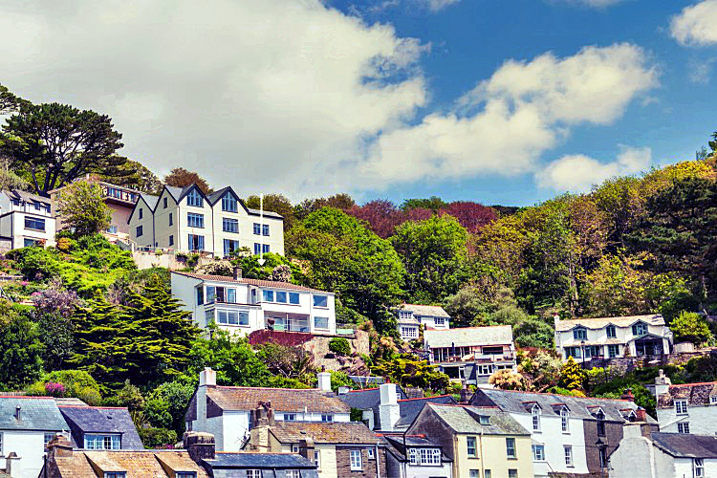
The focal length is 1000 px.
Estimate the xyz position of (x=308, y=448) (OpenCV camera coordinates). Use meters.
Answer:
(-2.39, 9.98, 47.44)

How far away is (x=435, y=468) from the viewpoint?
172 feet

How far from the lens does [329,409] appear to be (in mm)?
58281

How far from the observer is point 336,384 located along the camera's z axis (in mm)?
71125

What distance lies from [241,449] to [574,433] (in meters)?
22.4

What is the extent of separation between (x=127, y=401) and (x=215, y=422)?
999 centimetres

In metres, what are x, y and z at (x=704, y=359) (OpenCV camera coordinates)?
(26.34, 9.22, 76.00)

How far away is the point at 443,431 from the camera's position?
5400 cm

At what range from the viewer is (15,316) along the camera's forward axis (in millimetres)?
65875

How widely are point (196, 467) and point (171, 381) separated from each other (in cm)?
2331

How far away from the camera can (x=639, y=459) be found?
5856cm

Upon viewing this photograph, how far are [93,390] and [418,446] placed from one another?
848 inches

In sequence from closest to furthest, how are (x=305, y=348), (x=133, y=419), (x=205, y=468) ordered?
(x=205, y=468), (x=133, y=419), (x=305, y=348)

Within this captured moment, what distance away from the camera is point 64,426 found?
161 ft

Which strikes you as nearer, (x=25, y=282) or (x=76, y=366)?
(x=76, y=366)

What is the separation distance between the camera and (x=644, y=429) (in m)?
59.6

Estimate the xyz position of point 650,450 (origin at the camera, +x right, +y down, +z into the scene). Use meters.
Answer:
(16.99, 12.32, 58.00)

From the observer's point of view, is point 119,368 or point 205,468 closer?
point 205,468

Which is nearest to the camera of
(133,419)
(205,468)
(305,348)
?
(205,468)

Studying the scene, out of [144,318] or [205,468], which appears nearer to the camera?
[205,468]

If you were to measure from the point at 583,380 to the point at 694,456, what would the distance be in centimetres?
2151

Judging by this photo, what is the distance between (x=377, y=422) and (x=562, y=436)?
452 inches

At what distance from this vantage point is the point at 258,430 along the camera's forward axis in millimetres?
49875
